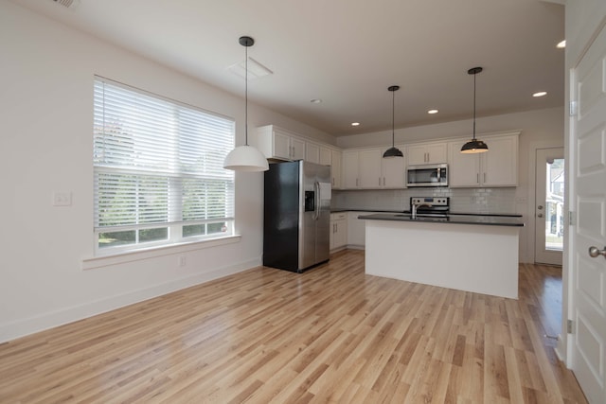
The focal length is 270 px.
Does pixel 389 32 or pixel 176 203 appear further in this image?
pixel 176 203

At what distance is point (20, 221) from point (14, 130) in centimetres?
78

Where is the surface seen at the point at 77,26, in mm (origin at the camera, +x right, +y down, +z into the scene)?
(-2152, -1670, 2529)

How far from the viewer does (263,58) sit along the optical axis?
303cm

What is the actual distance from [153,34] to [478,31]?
3126 millimetres

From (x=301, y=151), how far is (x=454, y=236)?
291 centimetres

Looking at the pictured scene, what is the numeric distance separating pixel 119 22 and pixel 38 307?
8.79ft

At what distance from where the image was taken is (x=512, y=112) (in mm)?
4852

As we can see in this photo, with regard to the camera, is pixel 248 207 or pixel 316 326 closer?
pixel 316 326

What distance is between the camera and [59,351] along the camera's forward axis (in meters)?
2.06

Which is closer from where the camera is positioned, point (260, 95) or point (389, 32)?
point (389, 32)

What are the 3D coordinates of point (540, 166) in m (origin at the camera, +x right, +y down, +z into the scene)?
(4.22, -0.62, 4.72)

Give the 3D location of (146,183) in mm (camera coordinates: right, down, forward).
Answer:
(-1871, -226, 3168)

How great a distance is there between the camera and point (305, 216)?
4.30 meters

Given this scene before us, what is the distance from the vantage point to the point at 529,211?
4.81 metres

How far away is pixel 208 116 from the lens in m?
3.85

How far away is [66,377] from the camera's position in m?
1.75

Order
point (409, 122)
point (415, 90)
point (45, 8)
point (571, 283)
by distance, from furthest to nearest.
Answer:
1. point (409, 122)
2. point (415, 90)
3. point (45, 8)
4. point (571, 283)

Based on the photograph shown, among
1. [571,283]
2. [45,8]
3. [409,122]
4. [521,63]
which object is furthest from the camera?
[409,122]

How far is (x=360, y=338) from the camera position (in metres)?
2.27

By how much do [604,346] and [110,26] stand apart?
4313 mm

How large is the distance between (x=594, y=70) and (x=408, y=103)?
2978 millimetres

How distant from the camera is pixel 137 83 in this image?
3025mm
